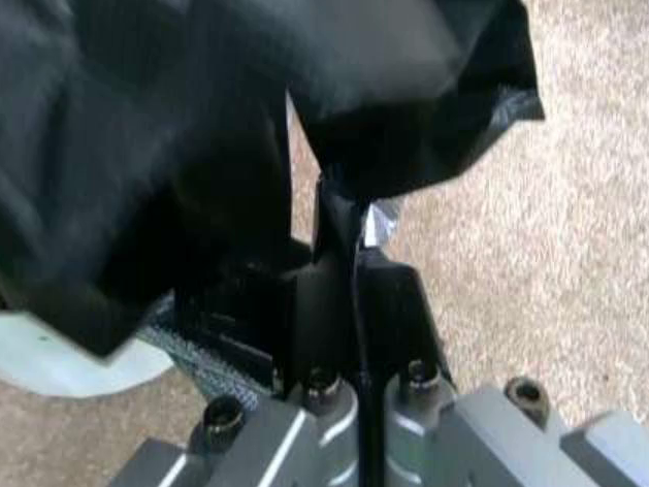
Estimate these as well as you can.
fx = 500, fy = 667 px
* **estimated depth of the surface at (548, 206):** 38.9 cm
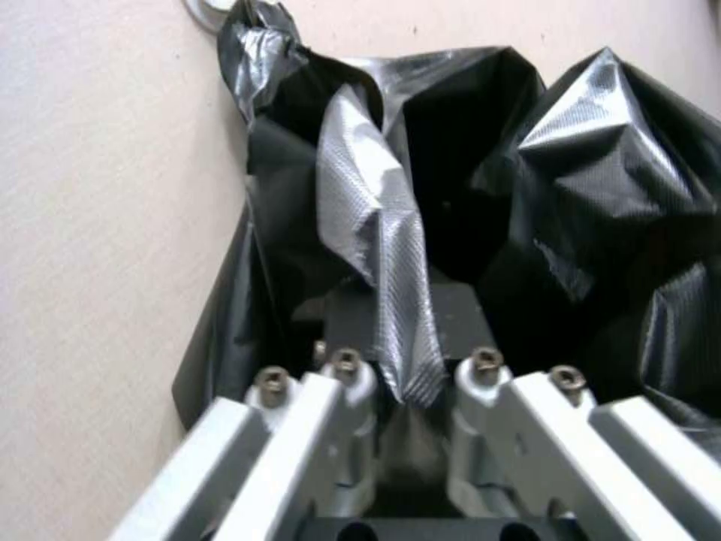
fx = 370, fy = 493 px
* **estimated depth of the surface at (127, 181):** 19.8 cm
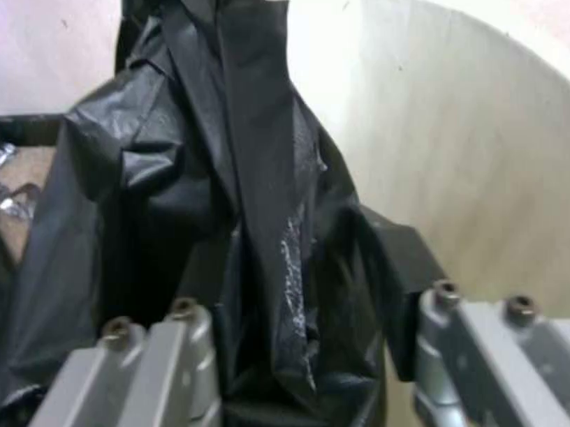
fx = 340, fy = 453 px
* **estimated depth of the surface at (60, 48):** 46.5 cm
